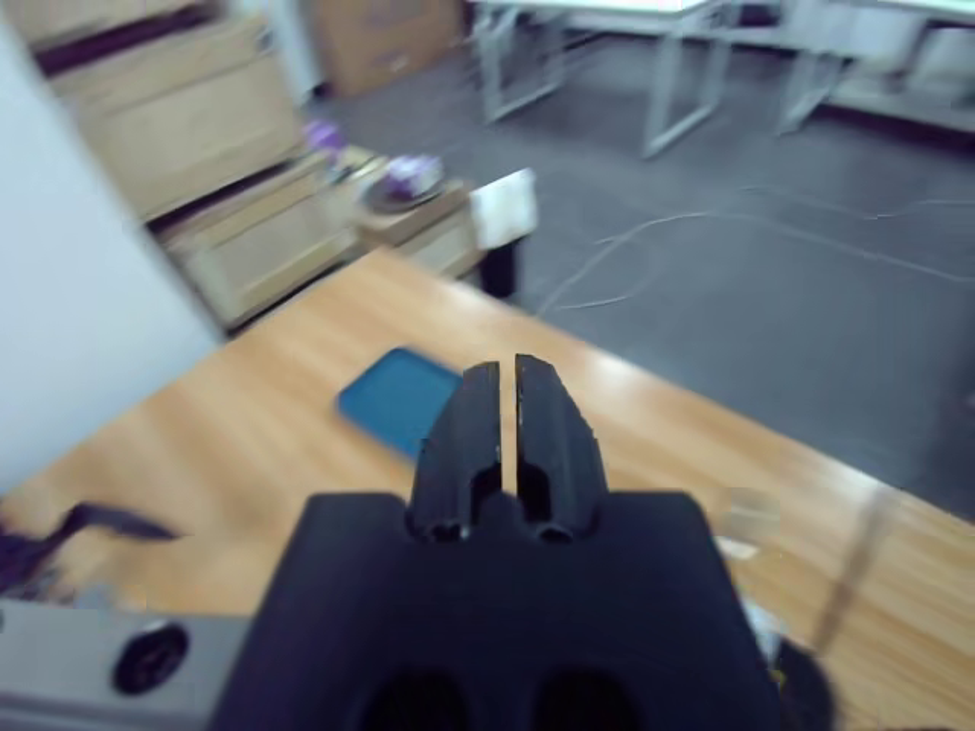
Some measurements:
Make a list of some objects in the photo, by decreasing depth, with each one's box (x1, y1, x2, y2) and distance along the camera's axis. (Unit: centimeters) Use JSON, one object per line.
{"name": "cardboard box", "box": [303, 0, 463, 96], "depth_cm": 378.9}
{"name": "white table", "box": [780, 0, 975, 132], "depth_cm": 274.4}
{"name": "black trash bin", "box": [478, 236, 527, 298], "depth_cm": 189.0}
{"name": "cardboard box", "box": [358, 181, 483, 277], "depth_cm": 141.3}
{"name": "wooden crate", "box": [158, 155, 360, 327], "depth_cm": 102.5}
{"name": "wooden crate", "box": [50, 17, 305, 221], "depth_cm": 79.6}
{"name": "blue tray", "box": [337, 347, 462, 461], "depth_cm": 70.9}

